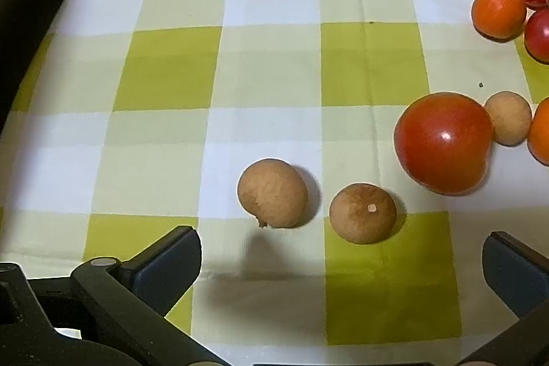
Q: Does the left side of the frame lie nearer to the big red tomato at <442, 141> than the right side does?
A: No.
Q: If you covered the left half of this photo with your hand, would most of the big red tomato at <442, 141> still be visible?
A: Yes.
